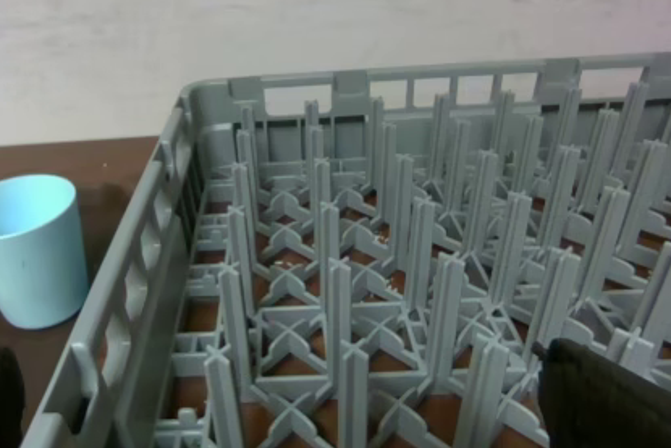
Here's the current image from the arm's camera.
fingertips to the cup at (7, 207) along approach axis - 24.6 centimeters
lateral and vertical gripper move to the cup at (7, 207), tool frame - 18.0 centimeters left, 8.3 centimeters down
